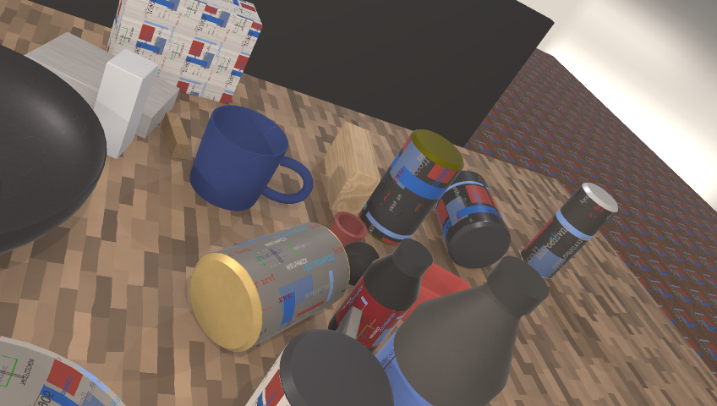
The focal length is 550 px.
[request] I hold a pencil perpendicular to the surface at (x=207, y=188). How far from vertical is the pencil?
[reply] 86 deg.
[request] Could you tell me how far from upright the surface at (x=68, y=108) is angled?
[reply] 18 deg.
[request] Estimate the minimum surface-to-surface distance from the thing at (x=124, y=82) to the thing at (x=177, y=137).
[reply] 34 millimeters.
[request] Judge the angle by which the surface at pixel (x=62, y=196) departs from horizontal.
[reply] 39 deg.
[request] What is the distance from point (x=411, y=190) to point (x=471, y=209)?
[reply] 102 millimeters.
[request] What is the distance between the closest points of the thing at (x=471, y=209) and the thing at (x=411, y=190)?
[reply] 36 millimeters.
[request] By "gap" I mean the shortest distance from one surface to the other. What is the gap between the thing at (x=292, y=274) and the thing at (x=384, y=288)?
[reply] 4 millimeters.
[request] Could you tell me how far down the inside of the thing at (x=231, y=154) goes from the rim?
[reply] 69 millimeters.
